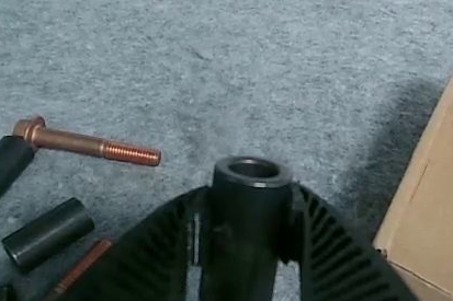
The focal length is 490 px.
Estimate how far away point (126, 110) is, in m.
0.288
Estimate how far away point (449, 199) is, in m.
0.260
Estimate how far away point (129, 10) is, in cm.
36.9
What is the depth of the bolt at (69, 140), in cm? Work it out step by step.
Actual size ≈ 7.4 cm
Edge pixels: (16, 125), (156, 165)
Apparent size = √((156 - 16)² + (165 - 125)²) = 146 px
Depth = focal length · actual size / apparent size = 490 · 7.4 / 146 = 24.8 cm
